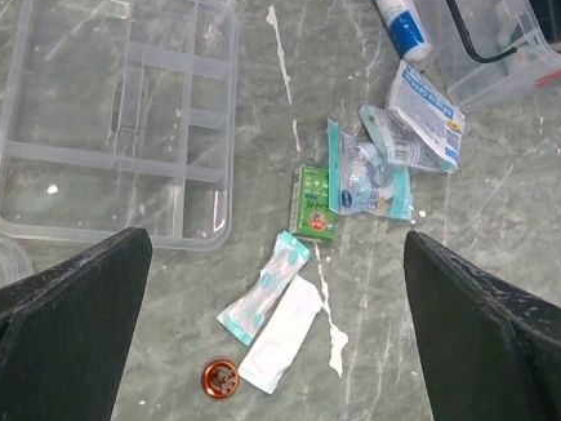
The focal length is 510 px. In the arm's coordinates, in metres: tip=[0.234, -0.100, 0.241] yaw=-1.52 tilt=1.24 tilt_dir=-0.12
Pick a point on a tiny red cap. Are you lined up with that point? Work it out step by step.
Tiny red cap: pixel (221, 379)
Spot straight below the gripper: (155, 307)
Offset right in the picture ≈ 0.049 m
Offset up in the picture ≈ -0.047 m
Picture right, in the arm's axes = (cos(yaw), sin(yaw)) = (cos(-1.52), sin(-1.52)) = (0.051, -0.999)
Picture up, in the arm's axes = (-sin(yaw), cos(yaw)) = (0.999, 0.051)
Move = offset right × picture right + offset up × picture up = 0.049 × (0.051, -0.999) + (-0.047) × (0.999, 0.051) = (-0.044, -0.051) m
Target = tip + move = (0.234, -0.100) + (-0.044, -0.051) = (0.190, -0.151) m
Length of the move = √((-0.044)² + (-0.051)²) = 0.067 m
Lined up (within 0.02 m)? 0.067 ≥ 0.02, so no
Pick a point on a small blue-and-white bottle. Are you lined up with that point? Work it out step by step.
Small blue-and-white bottle: pixel (400, 14)
Spot straight below the gripper: (155, 307)
Offset right in the picture ≈ 0.203 m
Offset up in the picture ≈ 0.285 m
Picture right, in the arm's axes = (cos(yaw), sin(yaw)) = (cos(-1.52), sin(-1.52)) = (0.051, -0.999)
Picture up, in the arm's axes = (-sin(yaw), cos(yaw)) = (0.999, 0.051)
Move = offset right × picture right + offset up × picture up = 0.203 × (0.051, -0.999) + 0.285 × (0.999, 0.051) = (0.295, -0.188) m
Target = tip + move = (0.234, -0.100) + (0.295, -0.188) = (0.529, -0.288) m
Length of the move = √(0.295² + (-0.188)²) = 0.350 m
Lined up (within 0.02 m)? 0.350 ≥ 0.02, so no
